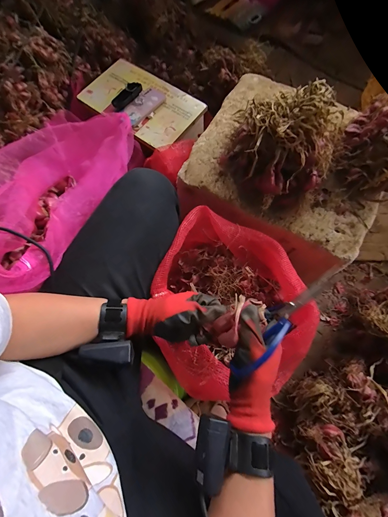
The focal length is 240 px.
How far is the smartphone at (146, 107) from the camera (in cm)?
77.6
